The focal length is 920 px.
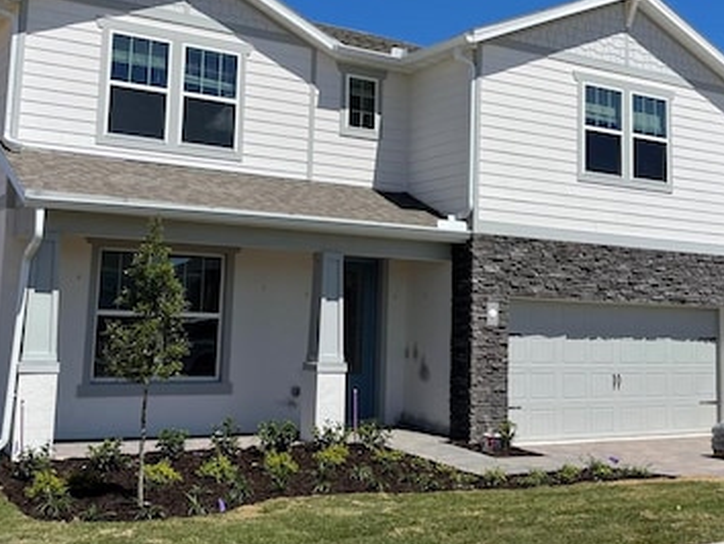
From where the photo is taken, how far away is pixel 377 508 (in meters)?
9.19

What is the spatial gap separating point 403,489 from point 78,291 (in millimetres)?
5184

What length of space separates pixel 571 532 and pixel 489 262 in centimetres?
606

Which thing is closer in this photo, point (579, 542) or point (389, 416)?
point (579, 542)

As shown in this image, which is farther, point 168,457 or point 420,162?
point 420,162

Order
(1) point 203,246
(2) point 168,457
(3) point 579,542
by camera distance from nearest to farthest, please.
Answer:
(3) point 579,542 < (2) point 168,457 < (1) point 203,246

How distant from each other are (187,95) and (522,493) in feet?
23.6

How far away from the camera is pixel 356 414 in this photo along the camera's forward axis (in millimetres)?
13626

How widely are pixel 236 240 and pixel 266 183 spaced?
170cm

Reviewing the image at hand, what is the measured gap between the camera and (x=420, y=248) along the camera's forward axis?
13.6 m

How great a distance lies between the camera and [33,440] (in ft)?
34.9

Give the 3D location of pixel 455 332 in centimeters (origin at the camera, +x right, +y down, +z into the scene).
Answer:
(138, 88, 1381)

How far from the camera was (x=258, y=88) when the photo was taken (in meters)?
13.8

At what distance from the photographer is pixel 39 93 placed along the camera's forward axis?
12.2 m

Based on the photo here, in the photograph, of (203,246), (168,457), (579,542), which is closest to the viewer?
(579,542)

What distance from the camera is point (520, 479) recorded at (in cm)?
1102

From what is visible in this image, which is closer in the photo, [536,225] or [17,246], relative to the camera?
[17,246]

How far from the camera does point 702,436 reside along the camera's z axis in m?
16.0

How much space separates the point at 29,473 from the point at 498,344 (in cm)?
674

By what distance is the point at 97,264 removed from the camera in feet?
41.1

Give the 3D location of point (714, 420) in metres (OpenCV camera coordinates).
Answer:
(6.18, 2.58, 16.30)

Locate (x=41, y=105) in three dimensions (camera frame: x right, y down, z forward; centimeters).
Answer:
(-425, -222, 1223)

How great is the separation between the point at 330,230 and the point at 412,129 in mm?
3485
